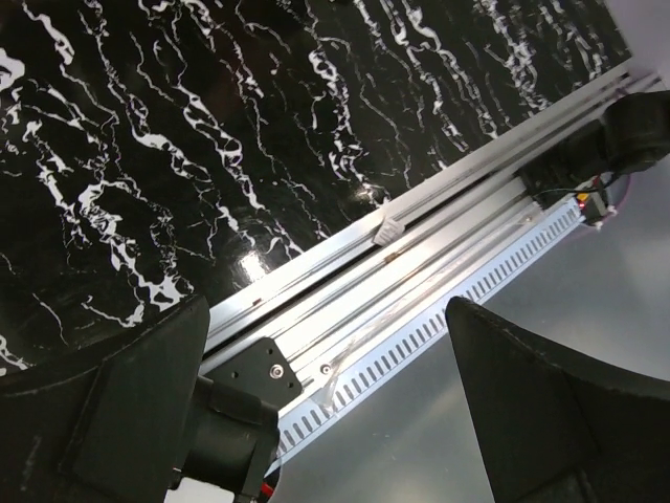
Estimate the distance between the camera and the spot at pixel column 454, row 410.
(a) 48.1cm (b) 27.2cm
a
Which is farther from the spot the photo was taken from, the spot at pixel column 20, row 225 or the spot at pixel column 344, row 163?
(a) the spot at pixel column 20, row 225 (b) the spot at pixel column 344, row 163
b
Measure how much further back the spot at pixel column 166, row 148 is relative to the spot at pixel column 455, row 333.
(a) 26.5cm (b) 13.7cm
a
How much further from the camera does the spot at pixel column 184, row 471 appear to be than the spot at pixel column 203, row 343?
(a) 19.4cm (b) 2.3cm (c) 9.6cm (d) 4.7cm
c
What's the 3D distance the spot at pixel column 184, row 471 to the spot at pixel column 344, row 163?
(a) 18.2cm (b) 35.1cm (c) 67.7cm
b
